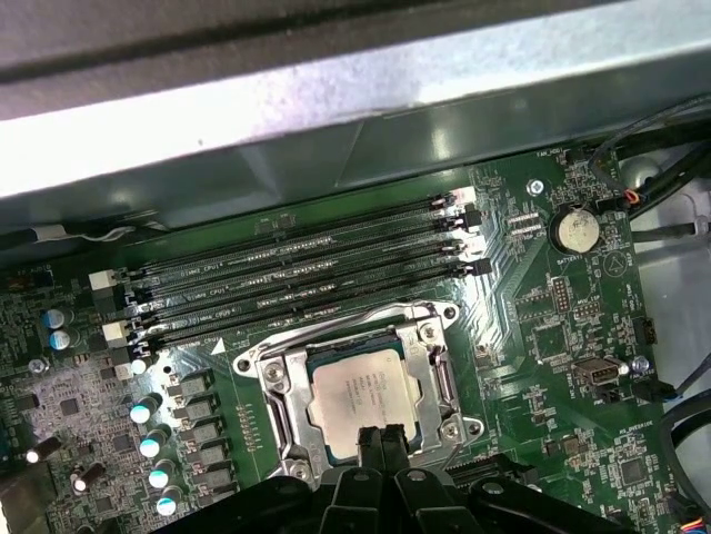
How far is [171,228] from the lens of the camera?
184 millimetres

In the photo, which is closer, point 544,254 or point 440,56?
point 440,56

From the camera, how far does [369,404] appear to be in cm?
19.0

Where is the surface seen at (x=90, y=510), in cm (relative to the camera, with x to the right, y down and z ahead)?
(-11.3, 10.3, 18.8)

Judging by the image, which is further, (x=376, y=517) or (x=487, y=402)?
(x=487, y=402)

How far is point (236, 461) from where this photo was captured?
0.193m

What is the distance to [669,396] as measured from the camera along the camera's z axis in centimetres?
19.4

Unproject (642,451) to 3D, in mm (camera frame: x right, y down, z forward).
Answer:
(143, 88, 215)

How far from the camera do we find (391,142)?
0.397 ft

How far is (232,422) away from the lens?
0.192 m

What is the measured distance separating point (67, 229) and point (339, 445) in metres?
0.134

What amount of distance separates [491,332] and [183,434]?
14.4cm

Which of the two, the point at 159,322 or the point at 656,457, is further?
the point at 656,457

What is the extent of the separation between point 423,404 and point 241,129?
172 millimetres

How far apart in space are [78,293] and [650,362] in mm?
264

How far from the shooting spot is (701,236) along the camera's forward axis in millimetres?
228

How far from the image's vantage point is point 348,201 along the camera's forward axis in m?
0.192

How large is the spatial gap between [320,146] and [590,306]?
0.166 metres

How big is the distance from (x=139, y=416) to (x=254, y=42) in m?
0.179

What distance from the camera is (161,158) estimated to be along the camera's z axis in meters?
0.043

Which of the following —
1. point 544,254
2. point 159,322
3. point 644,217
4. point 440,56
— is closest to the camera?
point 440,56

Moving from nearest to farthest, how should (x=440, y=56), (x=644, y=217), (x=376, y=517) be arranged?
(x=440, y=56)
(x=376, y=517)
(x=644, y=217)

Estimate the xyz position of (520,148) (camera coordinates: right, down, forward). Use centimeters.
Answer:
(7.3, -5.4, 19.3)
